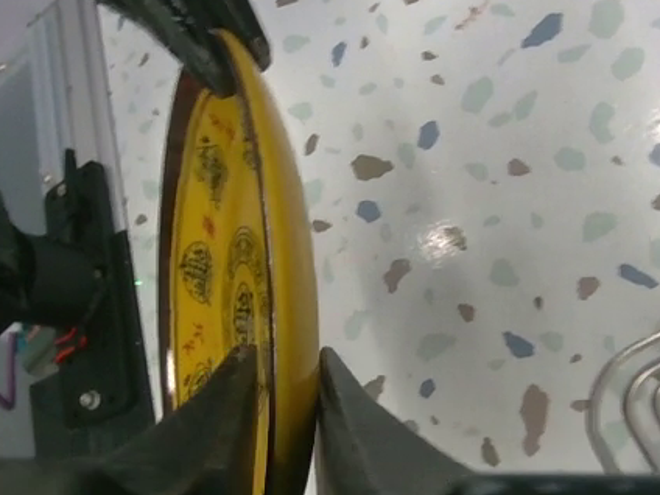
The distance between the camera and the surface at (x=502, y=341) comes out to 29.2 cm.
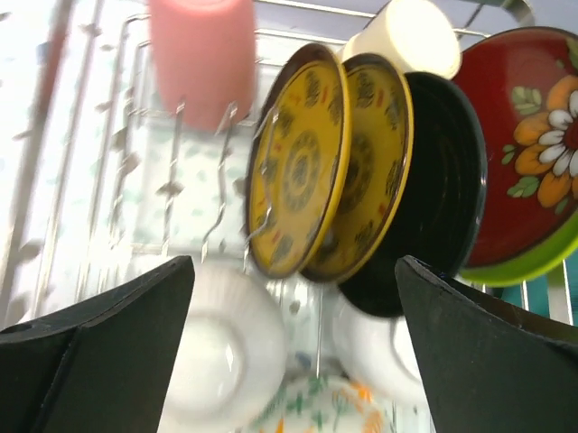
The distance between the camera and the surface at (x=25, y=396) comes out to 6.0 cm.
